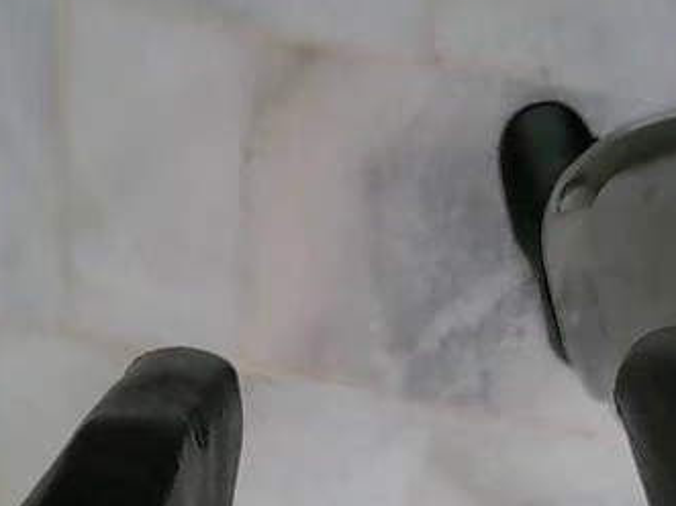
depth of the surface at (297, 241)
(Unit: cm)
Answer: 63.6
The surface at (313, 62) is how far from the camera, in cm?
Answer: 61.1
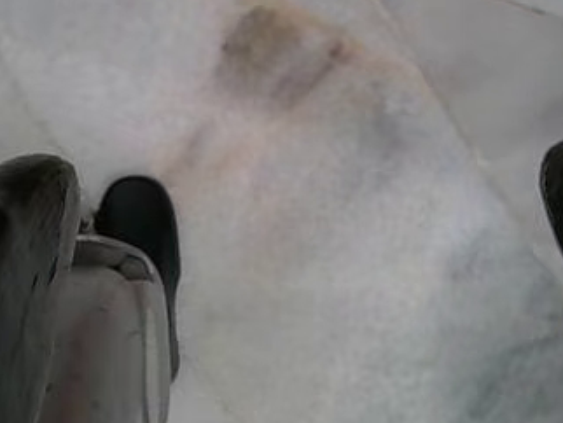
depth of the surface at (301, 224)
(Unit: cm)
Answer: 66.1
The surface at (326, 292) is how far from the camera, in cm?
Answer: 67.1
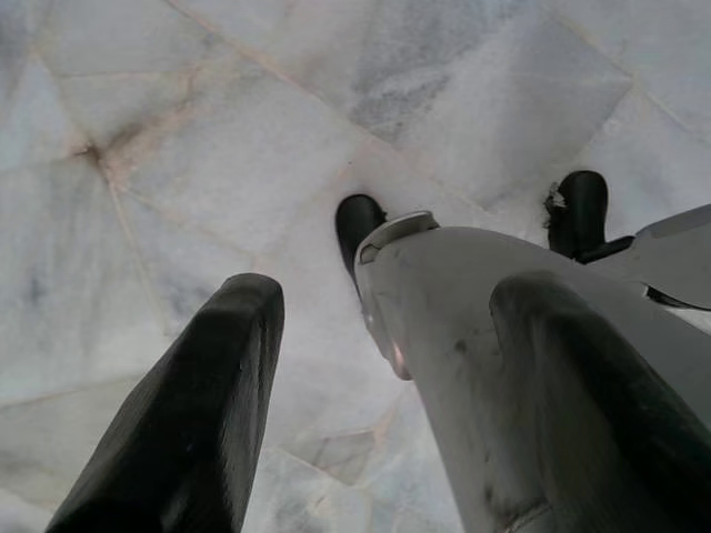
depth of the surface at (506, 342)
(Unit: cm)
Answer: 9.8
The surface at (34, 349) is how far from the camera, in cm?
Answer: 63.3
